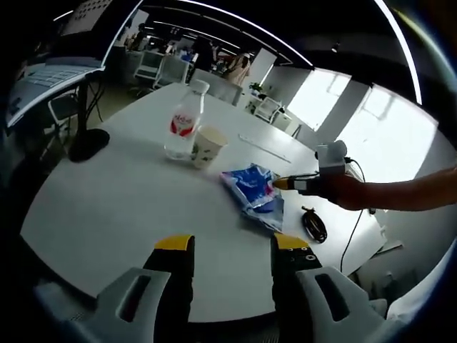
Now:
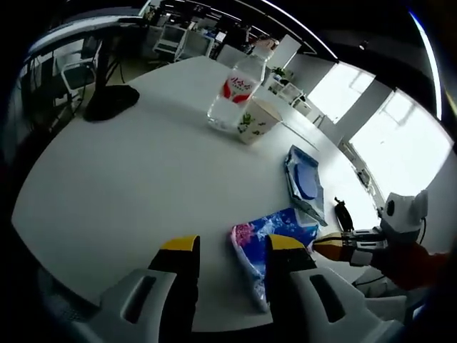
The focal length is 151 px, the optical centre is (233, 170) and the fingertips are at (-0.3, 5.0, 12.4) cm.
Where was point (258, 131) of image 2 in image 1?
[206, 157]
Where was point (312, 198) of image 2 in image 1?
[269, 211]
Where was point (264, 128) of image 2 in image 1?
[210, 154]
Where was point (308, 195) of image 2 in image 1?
[263, 209]
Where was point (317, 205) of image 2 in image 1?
[275, 217]
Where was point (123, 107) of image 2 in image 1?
[98, 148]
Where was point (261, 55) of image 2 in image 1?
[199, 89]
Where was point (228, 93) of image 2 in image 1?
[175, 129]
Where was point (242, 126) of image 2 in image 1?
[193, 154]
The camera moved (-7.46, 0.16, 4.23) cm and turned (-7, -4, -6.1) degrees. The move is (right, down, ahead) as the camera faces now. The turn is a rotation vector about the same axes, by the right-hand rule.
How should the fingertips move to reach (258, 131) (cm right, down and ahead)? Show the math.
In image 1: (206, 157)
Lens distortion: small
With the camera's turn undone = (206, 157) rotated by (7, 4, 6.1) degrees = (219, 136)
Parallax in x = 219 - 258 = -39 px
Pixels from centre = 219 - 233 = -14 px
Depth = (focal length × move right - pixels from centre × move ahead) / parallax = (151 × (-7.46) - (-14) × 4.23) / (-39) = (-1126.46 - (-59.22)) / (-39) = -1067.24 / (-39) = 27.4 cm
Right of the camera ≈ 4.7 cm
Down from the camera ≈ -7.4 cm
From the fingertips = (right, down, depth) - fingertips = (4.7, -7.4, 27.4) - (-0.3, 5.0, 12.4) = (5.0, -12.4, 15.0) cm
Would the fingertips close on that exact spot? no
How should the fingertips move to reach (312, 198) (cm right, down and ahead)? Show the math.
In image 1: (269, 211)
Lens distortion: too large to triangulate
Depth ≈ 28.9 cm
Right of the camera ≈ 17.0 cm
Down from the camera ≈ 6.0 cm
From the fingertips = (right, down, depth) - fingertips = (17.0, 6.0, 28.9) - (-0.3, 5.0, 12.4) = (17.3, 1.0, 16.5) cm
Would the fingertips close on that exact spot? no
